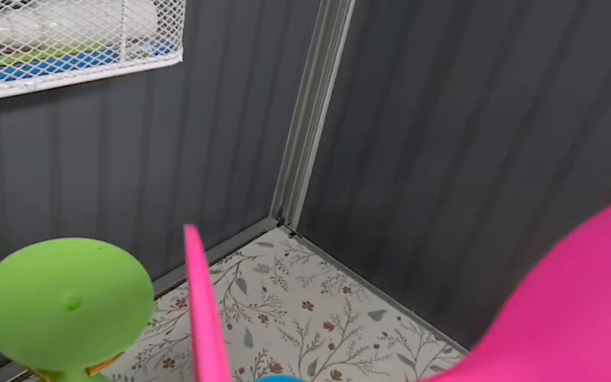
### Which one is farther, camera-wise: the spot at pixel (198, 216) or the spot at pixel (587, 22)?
The spot at pixel (198, 216)

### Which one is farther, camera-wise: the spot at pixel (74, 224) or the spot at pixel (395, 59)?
The spot at pixel (395, 59)

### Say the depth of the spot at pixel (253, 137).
74.9 cm

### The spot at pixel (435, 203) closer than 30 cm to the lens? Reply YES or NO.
NO

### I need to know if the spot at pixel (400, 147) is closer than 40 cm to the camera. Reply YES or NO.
NO

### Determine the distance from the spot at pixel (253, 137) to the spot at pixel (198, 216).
13.5 cm

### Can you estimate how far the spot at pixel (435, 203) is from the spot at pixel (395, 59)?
19.5 cm

